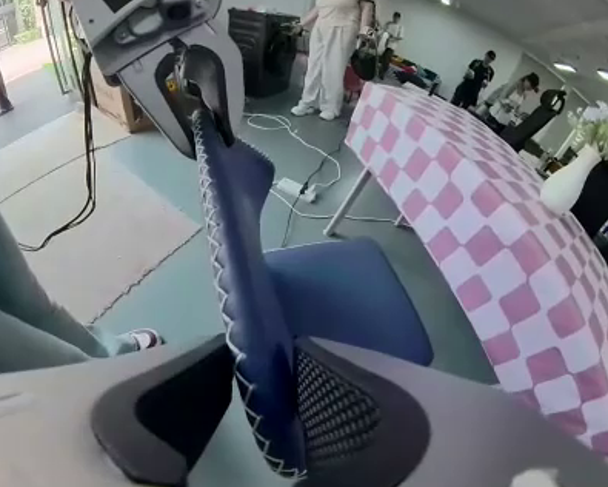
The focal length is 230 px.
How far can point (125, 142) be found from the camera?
1242 mm

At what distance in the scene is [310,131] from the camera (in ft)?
6.03

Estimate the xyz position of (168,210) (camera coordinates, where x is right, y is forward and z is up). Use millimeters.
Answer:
(-685, 1035, 164)

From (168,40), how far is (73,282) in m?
1.08

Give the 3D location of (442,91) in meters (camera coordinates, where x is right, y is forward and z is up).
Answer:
(3.226, 4.280, 3.287)

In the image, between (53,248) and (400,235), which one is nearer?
(53,248)

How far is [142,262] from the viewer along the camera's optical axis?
2.763 feet

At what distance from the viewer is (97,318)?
0.66 m

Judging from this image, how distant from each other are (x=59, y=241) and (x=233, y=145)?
123.0 centimetres

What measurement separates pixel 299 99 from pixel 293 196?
158.7 centimetres

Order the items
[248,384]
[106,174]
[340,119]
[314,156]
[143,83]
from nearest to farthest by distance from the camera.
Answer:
[248,384] < [143,83] < [106,174] < [314,156] < [340,119]

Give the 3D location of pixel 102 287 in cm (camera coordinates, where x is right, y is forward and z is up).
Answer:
(-81.2, 72.5, -19.8)

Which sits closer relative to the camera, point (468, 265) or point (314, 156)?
point (468, 265)

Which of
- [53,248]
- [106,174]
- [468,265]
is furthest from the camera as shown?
[106,174]

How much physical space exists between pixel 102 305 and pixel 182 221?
530mm

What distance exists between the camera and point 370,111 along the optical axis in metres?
0.72

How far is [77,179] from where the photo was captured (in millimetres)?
953

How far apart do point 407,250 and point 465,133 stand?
801mm

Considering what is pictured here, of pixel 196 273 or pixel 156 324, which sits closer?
pixel 156 324

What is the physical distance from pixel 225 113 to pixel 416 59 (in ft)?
20.08

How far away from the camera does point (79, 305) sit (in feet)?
2.13

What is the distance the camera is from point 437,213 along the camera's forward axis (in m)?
0.56

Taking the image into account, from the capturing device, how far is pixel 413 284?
1190 mm
